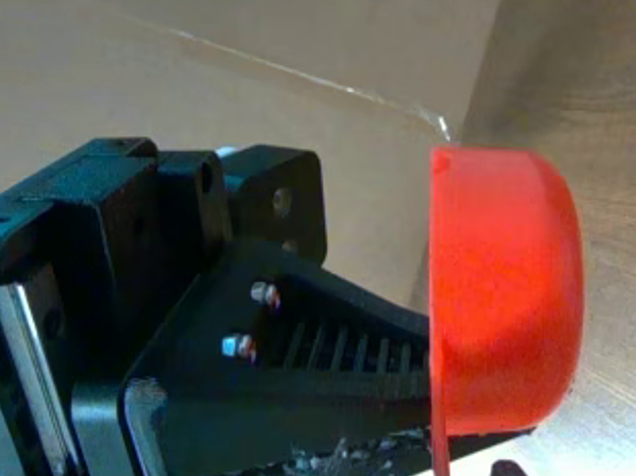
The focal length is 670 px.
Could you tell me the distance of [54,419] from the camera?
0.406 feet

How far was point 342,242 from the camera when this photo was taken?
862 millimetres

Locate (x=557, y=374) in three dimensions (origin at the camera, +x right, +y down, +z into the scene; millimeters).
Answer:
(38, 22, 101)

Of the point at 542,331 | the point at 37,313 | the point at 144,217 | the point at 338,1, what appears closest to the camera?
the point at 542,331

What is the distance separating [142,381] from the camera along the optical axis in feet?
0.39

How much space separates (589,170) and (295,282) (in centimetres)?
38.3

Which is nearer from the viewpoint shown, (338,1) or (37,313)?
(37,313)

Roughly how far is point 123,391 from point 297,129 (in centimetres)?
73.9

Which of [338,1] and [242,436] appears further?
[338,1]

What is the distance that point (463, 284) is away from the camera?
0.320 feet

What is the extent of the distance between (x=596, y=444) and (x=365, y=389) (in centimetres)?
30.6

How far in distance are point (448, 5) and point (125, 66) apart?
0.40m

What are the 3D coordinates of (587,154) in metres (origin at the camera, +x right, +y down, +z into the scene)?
(0.205, -0.064, 0.480)

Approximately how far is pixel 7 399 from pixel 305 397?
50mm

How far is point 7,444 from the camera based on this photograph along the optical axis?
0.402 ft

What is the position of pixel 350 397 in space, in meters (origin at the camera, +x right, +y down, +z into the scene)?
(0.006, 0.029, 0.122)

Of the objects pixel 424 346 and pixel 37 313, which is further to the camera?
pixel 424 346

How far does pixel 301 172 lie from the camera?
217 mm

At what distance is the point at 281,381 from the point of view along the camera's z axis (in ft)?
0.41

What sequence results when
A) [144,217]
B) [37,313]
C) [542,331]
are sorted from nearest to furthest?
[542,331] → [37,313] → [144,217]

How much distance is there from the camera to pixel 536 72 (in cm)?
64.0

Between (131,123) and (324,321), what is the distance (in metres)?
0.72

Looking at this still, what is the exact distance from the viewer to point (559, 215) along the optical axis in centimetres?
10.1
